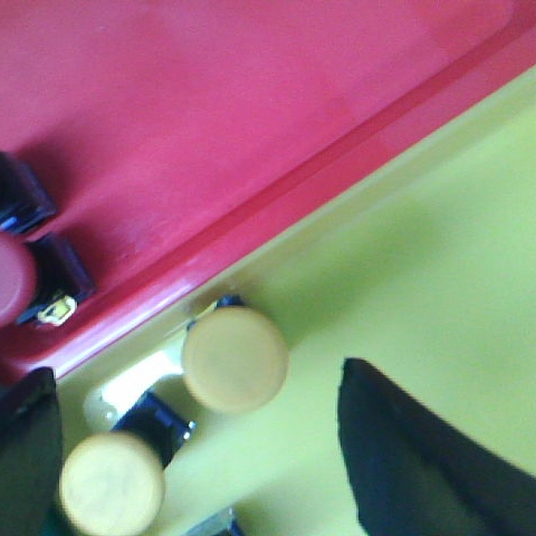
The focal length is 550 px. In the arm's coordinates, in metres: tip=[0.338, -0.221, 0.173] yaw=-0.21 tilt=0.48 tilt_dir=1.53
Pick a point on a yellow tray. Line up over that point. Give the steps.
Yellow tray: at (420, 274)
Going straight down, the gripper lands at: (227, 371)
Offset right in the picture ≈ 0.089 m
Offset up in the picture ≈ 0.037 m
Picture right, in the arm's axes = (cos(yaw), sin(yaw)) = (cos(-0.21), sin(-0.21)) = (0.978, -0.208)
Picture up, in the arm's axes = (-sin(yaw), cos(yaw)) = (0.208, 0.978)
Move = offset right × picture right + offset up × picture up = 0.089 × (0.978, -0.208) + 0.037 × (0.208, 0.978) = (0.095, 0.018) m
Goal = tip + move = (0.338, -0.221) + (0.095, 0.018) = (0.433, -0.203) m
Distance to move = √(0.095² + 0.018²) = 0.097 m
Lined up before the move (within 0.02 m)? 0.097 ≥ 0.02, so no
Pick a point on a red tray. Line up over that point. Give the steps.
Red tray: at (184, 128)
Going straight down, the gripper lands at: (227, 371)
Offset right in the picture ≈ -0.021 m
Offset up in the picture ≈ 0.113 m
Picture right, in the arm's axes = (cos(yaw), sin(yaw)) = (cos(-0.21), sin(-0.21)) = (0.978, -0.208)
Picture up, in the arm's axes = (-sin(yaw), cos(yaw)) = (0.208, 0.978)
Move = offset right × picture right + offset up × picture up = -0.021 × (0.978, -0.208) + 0.113 × (0.208, 0.978) = (0.003, 0.115) m
Goal = tip + move = (0.338, -0.221) + (0.003, 0.115) = (0.341, -0.106) m
Distance to move = √(0.003² + 0.115²) = 0.115 m
Lined up before the move (within 0.02 m)? 0.115 ≥ 0.02, so no
